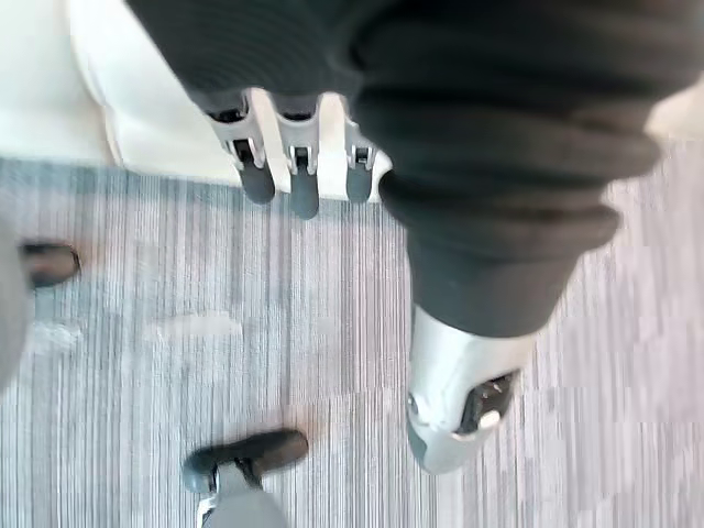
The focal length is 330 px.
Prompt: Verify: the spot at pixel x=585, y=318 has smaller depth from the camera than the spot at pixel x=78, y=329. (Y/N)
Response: N

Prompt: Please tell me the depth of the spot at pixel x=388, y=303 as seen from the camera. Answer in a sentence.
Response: The distance between the camera and the spot at pixel x=388, y=303 comes out to 68.7 cm.

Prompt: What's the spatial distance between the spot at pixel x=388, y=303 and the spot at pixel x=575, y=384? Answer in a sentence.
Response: The distance of the spot at pixel x=388, y=303 from the spot at pixel x=575, y=384 is about 59.3 cm.

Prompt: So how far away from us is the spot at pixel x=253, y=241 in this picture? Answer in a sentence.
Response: The camera sees the spot at pixel x=253, y=241 at a depth of 58.9 cm.

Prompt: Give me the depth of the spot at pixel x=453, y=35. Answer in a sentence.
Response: The estimated depth of the spot at pixel x=453, y=35 from the camera is 4.6 cm.

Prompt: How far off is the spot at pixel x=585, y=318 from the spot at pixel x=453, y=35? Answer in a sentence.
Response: In the real scene, the spot at pixel x=453, y=35 and the spot at pixel x=585, y=318 are separated by 107.0 cm, point to point.

